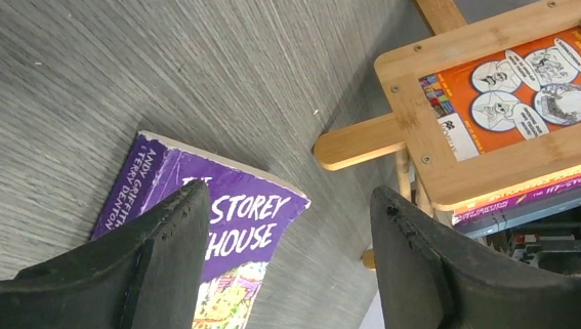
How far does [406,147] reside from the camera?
34.0 cm

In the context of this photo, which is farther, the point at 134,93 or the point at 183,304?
the point at 134,93

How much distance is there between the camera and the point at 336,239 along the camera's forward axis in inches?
20.24

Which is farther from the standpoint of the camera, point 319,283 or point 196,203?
point 319,283

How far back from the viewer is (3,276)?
0.557 feet

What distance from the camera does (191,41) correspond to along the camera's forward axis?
200 mm

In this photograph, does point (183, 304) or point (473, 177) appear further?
point (473, 177)

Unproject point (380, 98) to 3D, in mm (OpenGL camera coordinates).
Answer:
(93, 68, -452)

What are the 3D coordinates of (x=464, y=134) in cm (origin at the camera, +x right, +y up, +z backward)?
(13.6, 2.3, -34.2)

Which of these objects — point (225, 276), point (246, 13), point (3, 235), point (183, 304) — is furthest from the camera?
point (225, 276)

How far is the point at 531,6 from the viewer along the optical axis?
1.207ft

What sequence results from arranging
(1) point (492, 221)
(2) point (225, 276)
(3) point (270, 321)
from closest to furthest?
1. (2) point (225, 276)
2. (1) point (492, 221)
3. (3) point (270, 321)

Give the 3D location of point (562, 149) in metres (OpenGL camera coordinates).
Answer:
(0.191, 0.011, -0.307)

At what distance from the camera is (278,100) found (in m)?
0.286

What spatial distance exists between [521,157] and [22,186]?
30.2 centimetres

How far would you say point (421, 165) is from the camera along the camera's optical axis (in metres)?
0.329

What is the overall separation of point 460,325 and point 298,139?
269 millimetres

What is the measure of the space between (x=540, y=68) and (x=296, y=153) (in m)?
0.211

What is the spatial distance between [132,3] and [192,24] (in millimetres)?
34

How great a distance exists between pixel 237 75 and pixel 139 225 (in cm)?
15.2

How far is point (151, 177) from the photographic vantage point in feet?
0.618

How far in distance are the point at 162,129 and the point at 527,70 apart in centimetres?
29.9

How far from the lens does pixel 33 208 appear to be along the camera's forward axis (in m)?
0.168
